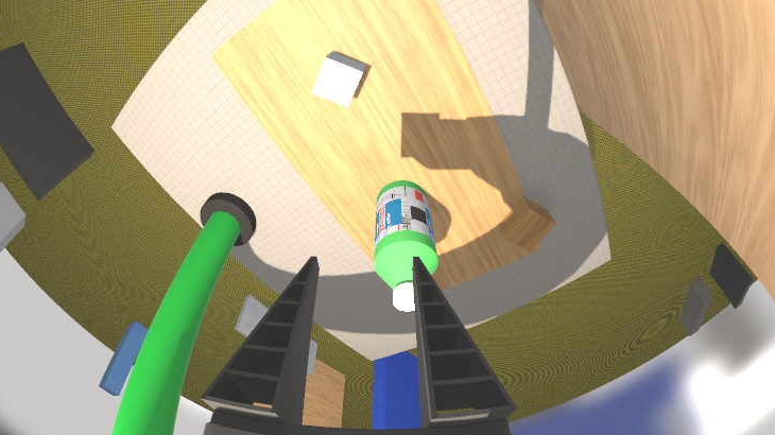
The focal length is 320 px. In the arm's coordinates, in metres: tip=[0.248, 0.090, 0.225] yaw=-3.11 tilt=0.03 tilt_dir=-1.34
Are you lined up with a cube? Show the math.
Cube: pixel (338, 79)
Going straight down, the gripper lands at: (377, 98)
Gap right in the image ≈ -0.039 m
Gap up in the image ≈ 0.034 m
Image right, in the arm's axes = (cos(yaw), sin(yaw)) = (cos(-3.11), sin(-3.11)) = (-1.000, -0.032)
Image up, in the arm's axes = (-sin(yaw), cos(yaw)) = (0.032, -1.000)
Move = gap right × image right + gap up × image up = -0.039 × (-1.000, -0.032) + 0.034 × (0.032, -1.000) = (0.040, -0.033) m
New position = tip + move = (0.248, 0.090) + (0.040, -0.033) = (0.288, 0.057) m
Distance to move = √(0.040² + (-0.033)²) = 0.052 m
Lined up (within 0.02 m)? 0.052 ≥ 0.02, so no
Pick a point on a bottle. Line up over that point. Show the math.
Bottle: pixel (402, 239)
Going straight down, the gripper lands at: (377, 98)
Gap right in the image ≈ 0.026 m
Gap up in the image ≈ -0.112 m
Image right, in the arm's axes = (cos(yaw), sin(yaw)) = (cos(-3.11), sin(-3.11)) = (-1.000, -0.032)
Image up, in the arm's axes = (-sin(yaw), cos(yaw)) = (0.032, -1.000)
Move = gap right × image right + gap up × image up = 0.026 × (-1.000, -0.032) + (-0.112) × (0.032, -1.000) = (-0.030, 0.111) m
New position = tip + move = (0.248, 0.090) + (-0.030, 0.111) = (0.218, 0.201) m
Distance to move = √((-0.030)² + 0.111²) = 0.115 m
Lined up already (within 0.02 m)? 0.115 ≥ 0.02, so no
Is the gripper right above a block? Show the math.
Block: pixel (527, 224)
Going straight down, the gripper lands at: (377, 98)
Gap right in the image ≈ 0.207 m
Gap up in the image ≈ -0.163 m
Image right, in the arm's axes = (cos(yaw), sin(yaw)) = (cos(-3.11), sin(-3.11)) = (-1.000, -0.032)
Image up, in the arm's axes = (-sin(yaw), cos(yaw)) = (0.032, -1.000)
Move = gap right × image right + gap up × image up = 0.207 × (-1.000, -0.032) + (-0.163) × (0.032, -1.000) = (-0.212, 0.156) m
New position = tip + move = (0.248, 0.090) + (-0.212, 0.156) = (0.036, 0.246) m
Distance to move = √((-0.212)² + 0.156²) = 0.263 m
Lined up (within 0.02 m)? 0.263 ≥ 0.02, so no
